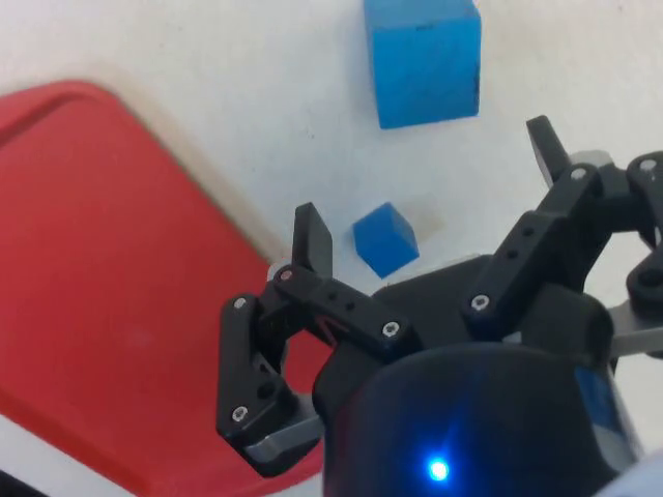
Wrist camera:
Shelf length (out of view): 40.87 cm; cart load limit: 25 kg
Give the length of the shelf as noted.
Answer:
The shelf is noted as 40.87 cm long.
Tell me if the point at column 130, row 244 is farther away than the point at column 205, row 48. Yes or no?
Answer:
Yes
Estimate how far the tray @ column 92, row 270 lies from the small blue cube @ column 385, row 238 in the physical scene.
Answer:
19.9 centimetres
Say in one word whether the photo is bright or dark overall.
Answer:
Bright
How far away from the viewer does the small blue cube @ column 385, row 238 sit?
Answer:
38.1 centimetres
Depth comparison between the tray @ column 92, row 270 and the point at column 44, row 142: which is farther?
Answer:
The tray @ column 92, row 270
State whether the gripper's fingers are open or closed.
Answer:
They are open.
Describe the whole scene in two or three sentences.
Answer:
A black robot gripper with two jointed fingers reaches over a pale surface. Two blue blocks, one larger than the other, lie in front of it, and a red tray-like object with a raised rim is on the left. A blue light glows on the gripper's body.
